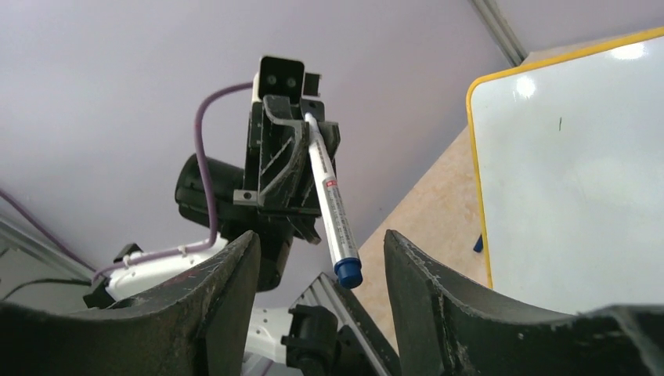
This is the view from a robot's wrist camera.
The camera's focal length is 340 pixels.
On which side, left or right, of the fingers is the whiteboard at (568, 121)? The whiteboard at (568, 121)? right.
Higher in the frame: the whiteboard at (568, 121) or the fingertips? In the frame, the whiteboard at (568, 121) appears higher than the fingertips.
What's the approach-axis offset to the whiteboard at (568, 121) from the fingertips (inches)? About 5.8 inches.
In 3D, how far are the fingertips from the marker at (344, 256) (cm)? Distance is 2.9 centimetres.
